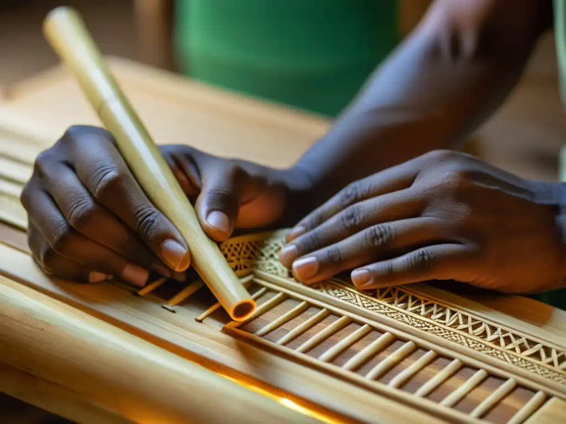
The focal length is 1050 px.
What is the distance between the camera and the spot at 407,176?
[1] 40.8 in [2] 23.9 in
[2] 23.9 in
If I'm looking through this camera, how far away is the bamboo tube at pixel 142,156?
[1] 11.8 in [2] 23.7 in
[2] 23.7 in
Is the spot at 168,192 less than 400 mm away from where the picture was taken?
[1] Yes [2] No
[2] No
